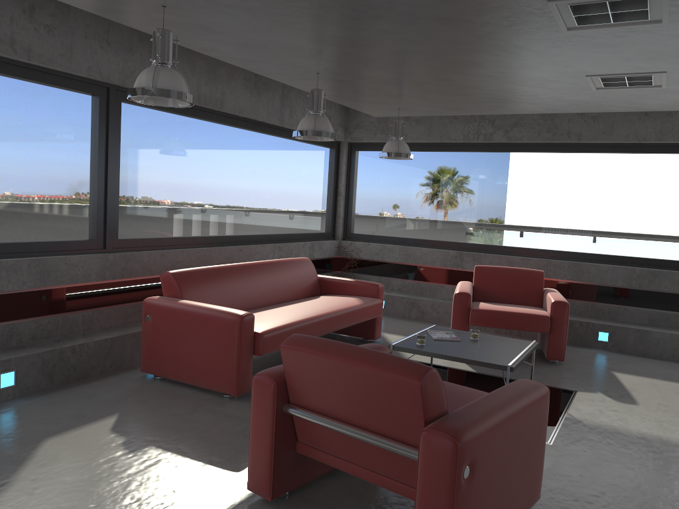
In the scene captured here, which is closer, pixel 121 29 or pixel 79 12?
pixel 79 12

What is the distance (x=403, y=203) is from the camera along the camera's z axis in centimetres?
865

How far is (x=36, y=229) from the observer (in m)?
4.76

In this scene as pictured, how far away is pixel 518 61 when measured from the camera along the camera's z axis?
14.1 ft

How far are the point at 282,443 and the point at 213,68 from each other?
4.48m

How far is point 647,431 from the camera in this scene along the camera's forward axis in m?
4.29

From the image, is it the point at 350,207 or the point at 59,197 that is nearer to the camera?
the point at 59,197

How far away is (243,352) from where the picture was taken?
4.41 metres

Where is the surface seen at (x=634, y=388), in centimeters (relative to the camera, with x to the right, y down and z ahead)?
(269, 123, 537)

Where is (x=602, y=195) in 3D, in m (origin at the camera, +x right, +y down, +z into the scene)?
(3.29, -0.74, 7.37)

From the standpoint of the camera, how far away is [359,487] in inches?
126

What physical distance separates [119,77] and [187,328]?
2323 millimetres

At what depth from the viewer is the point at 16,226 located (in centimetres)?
461

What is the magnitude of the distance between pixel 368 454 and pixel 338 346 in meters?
0.52

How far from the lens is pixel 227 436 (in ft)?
12.4

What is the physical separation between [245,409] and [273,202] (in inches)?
150

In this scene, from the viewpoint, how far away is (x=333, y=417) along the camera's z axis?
2769 mm

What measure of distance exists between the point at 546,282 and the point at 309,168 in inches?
139

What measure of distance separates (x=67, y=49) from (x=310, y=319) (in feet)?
9.70

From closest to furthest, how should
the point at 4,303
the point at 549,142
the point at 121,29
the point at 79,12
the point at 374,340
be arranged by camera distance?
the point at 4,303
the point at 79,12
the point at 121,29
the point at 374,340
the point at 549,142

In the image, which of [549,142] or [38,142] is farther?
[549,142]

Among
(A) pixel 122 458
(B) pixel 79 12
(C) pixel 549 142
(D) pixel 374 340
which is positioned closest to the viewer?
(A) pixel 122 458

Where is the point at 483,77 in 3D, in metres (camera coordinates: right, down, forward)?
(1.20, -1.47, 4.87)
